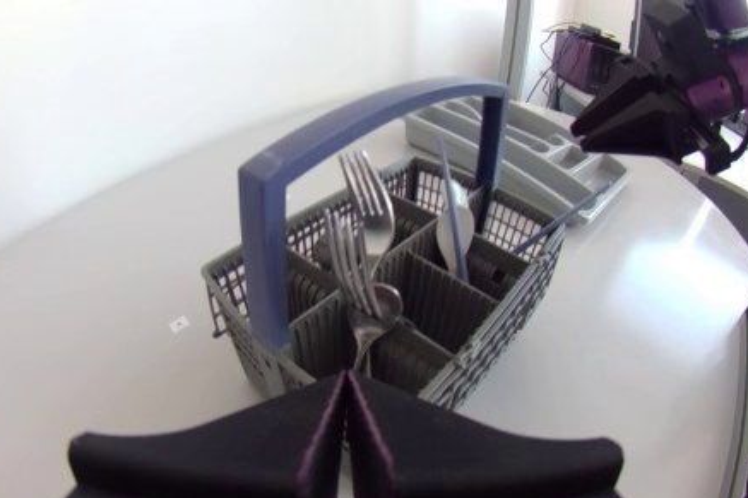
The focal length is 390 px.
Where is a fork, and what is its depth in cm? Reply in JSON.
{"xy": [367, 187], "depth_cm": 20.3}
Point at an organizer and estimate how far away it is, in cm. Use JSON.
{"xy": [435, 353], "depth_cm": 19.1}
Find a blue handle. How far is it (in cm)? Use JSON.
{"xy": [332, 130], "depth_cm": 13.9}
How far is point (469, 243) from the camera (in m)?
0.262
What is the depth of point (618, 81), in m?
0.220
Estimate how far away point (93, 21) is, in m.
0.399
